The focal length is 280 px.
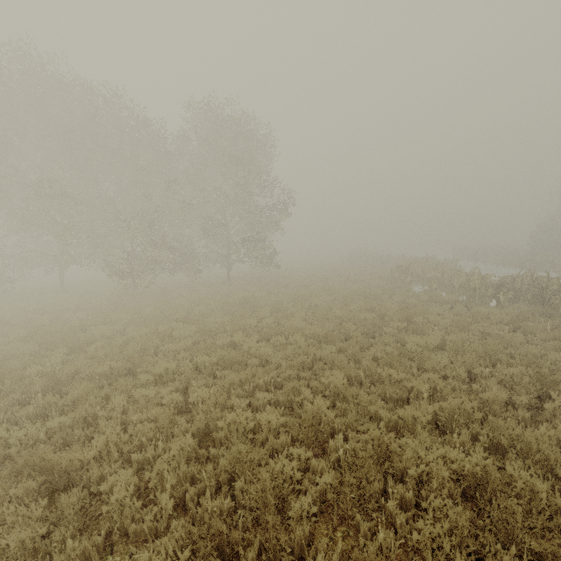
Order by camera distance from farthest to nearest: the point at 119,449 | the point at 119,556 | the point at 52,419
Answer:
the point at 52,419 > the point at 119,449 > the point at 119,556

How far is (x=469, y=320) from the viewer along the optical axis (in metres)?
11.5

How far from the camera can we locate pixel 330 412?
584 cm

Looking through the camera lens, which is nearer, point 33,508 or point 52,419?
point 33,508

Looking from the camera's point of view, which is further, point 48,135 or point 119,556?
point 48,135

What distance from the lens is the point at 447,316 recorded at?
464 inches

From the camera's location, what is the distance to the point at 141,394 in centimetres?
650

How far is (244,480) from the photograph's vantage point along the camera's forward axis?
4.24 m

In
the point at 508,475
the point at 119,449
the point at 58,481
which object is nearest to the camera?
the point at 508,475

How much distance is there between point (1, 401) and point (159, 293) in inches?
528

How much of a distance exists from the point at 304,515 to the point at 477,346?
704cm

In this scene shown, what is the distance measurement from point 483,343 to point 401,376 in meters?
3.77

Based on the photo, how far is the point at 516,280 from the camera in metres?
14.8

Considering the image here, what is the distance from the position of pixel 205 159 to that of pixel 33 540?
20.4m

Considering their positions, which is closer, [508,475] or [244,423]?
[508,475]

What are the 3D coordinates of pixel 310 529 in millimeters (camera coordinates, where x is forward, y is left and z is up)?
(3791, -409, -3359)

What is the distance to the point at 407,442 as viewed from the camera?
15.9 feet

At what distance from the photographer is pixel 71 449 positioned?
4973 millimetres

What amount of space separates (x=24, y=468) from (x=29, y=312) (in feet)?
48.6

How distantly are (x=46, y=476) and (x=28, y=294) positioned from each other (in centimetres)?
2304

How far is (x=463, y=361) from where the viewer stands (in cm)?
823

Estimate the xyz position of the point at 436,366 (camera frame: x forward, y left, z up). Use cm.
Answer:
(739, -412, -227)
